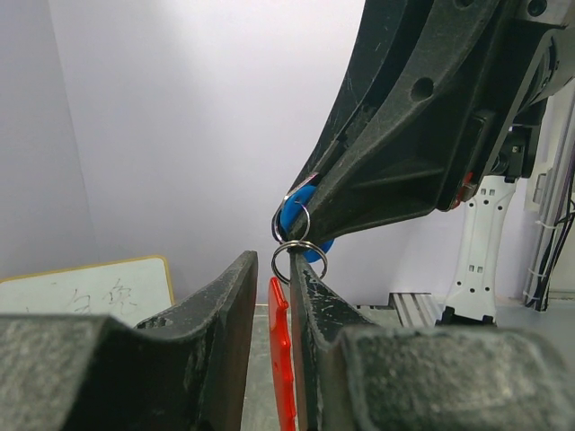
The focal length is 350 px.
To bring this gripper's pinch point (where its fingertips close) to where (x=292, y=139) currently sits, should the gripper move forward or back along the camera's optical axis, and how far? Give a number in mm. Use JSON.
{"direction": "forward", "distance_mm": 577}

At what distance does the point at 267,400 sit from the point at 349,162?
50.4 cm

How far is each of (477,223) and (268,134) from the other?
43.3 centimetres

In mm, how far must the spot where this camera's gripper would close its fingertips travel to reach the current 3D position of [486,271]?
404

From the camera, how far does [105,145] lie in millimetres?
770

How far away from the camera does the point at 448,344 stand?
33mm

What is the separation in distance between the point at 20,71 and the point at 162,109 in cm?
25.1

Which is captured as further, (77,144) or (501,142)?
(77,144)

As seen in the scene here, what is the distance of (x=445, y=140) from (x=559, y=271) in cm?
79.3

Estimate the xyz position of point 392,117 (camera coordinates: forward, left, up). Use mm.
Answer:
(132, -40, 38)

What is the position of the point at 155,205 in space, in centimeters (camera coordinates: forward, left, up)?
(80.3, 29.8, 3.0)

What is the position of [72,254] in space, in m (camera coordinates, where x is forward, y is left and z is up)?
(0.786, 0.482, -0.082)

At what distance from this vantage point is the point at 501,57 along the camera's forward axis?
13.5 cm

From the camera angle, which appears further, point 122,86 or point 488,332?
point 122,86

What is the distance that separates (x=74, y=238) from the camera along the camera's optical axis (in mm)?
788

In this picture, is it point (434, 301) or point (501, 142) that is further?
point (434, 301)

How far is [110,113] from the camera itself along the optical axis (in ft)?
2.449

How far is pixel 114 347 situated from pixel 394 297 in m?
0.826

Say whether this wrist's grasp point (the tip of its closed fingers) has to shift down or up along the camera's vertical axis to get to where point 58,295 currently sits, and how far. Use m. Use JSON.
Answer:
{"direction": "down", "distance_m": 0.123}

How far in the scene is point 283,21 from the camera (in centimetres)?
66.1

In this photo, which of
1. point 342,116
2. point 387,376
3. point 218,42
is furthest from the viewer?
point 218,42

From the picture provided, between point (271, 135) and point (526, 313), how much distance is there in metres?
0.647

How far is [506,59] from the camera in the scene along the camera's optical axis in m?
0.135

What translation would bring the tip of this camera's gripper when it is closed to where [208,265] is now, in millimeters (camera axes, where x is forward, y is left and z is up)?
(688, 186, -94)

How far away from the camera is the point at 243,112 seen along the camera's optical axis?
72.0cm

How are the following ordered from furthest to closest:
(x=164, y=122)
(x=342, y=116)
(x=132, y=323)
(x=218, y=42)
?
(x=164, y=122)
(x=218, y=42)
(x=132, y=323)
(x=342, y=116)

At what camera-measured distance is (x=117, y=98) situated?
735 millimetres
